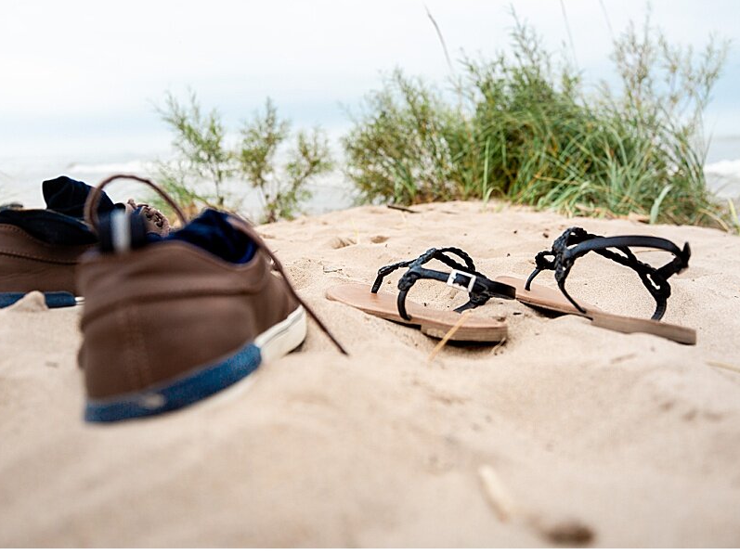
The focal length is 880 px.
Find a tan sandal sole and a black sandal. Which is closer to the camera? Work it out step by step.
Tan sandal sole: at (597, 316), depth ~ 88.3 cm
Black sandal: at (618, 255), depth ~ 100.3 cm
Depths: 88.3 < 100.3
Answer: tan sandal sole
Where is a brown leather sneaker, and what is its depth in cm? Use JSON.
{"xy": [181, 313], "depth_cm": 63.7}
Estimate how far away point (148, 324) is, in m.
0.624
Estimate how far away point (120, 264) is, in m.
0.633
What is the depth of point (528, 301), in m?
0.971
